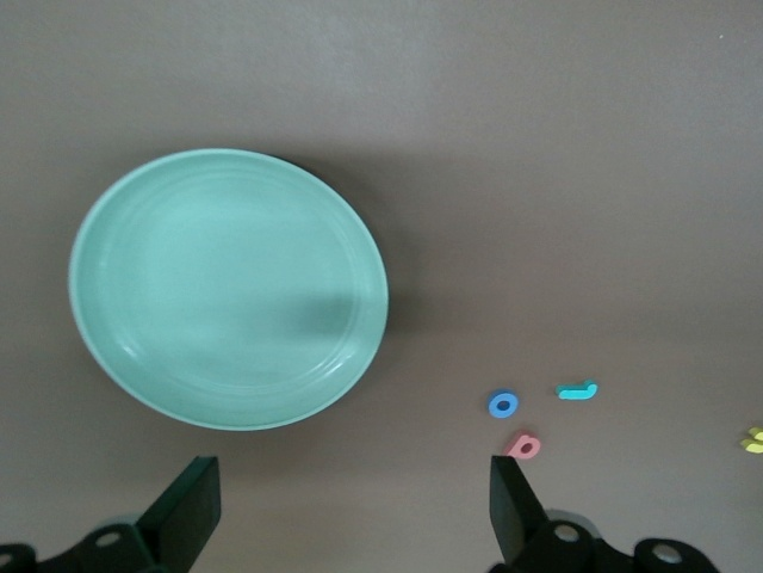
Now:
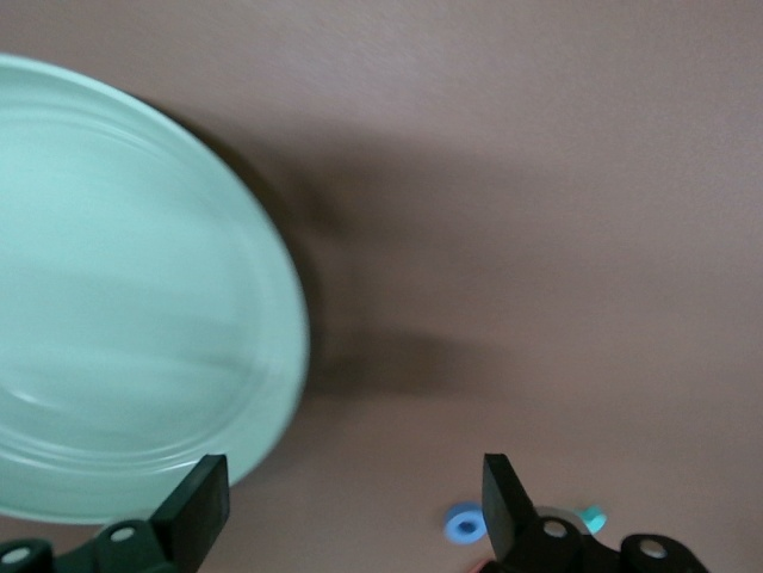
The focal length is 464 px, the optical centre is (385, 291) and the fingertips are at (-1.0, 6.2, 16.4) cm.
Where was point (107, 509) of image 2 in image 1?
[270, 418]
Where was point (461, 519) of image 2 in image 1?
[498, 399]
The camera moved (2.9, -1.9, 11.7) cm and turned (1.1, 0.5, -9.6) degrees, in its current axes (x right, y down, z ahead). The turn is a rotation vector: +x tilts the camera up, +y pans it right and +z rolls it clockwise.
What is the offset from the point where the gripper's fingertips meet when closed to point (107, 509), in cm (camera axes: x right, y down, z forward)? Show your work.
Match in image 1: (270, 418)
Lens distortion: small
With the camera's turn undone = (270, 418) rotated by (-1.1, -0.5, 9.6) degrees = (245, 406)
Parallax in x = 245 − 107 = 138 px
Pixels from centre = 245 − 385 = -140 px
Depth = (focal length × move right − pixels from centre × move ahead) ÷ parallax = (464 × 2.9 − (-140) × 11.7) ÷ 138 = (1345.6 − (-1638)) ÷ 138 = 2983.6 ÷ 138 = 21.6 cm
Right of the camera = (x − centre x) × depth ÷ focal length = (107 − 385) × 21.6 ÷ 464 = -12.9 cm
Down from the camera = (y − centre y) × depth ÷ focal length = (509 − 291) × 21.6 ÷ 464 = 10.1 cm
Offset = (right, down, depth) − fingertips = (-12.9, 10.1, 21.6) − (-1.0, 6.2, 16.4) = (-11.9, 3.9, 5.2) cm
Is that point where the fingertips would close? no
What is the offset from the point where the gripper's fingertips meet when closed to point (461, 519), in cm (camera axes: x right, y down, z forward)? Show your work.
Match in image 1: (498, 399)
Lens distortion: small
With the camera's turn undone = (498, 399) rotated by (-1.1, -0.5, 9.6) degrees = (474, 425)
Parallax in y = 425 − 519 = -94 px
Pixels from centre = 425 − 291 = 134 px
Depth = (focal length × move down − pixels from centre × move ahead) ÷ parallax = (464 × (-1.9) − 134 × 11.7) ÷ (-94) = (-881.6 − 1567.8) ÷ (-94) = -2449.4 ÷ (-94) = 26.1 cm
Right of the camera = (x − centre x) × depth ÷ focal length = (461 − 385) × 26.1 ÷ 464 = 4.3 cm
Down from the camera = (y − centre y) × depth ÷ focal length = (519 − 291) × 26.1 ÷ 464 = 12.8 cm
Offset = (right, down, depth) − fingertips = (4.3, 12.8, 26.1) − (-1.0, 6.2, 16.4) = (5.3, 6.6, 9.7) cm
Is that point where the fingertips would close? no
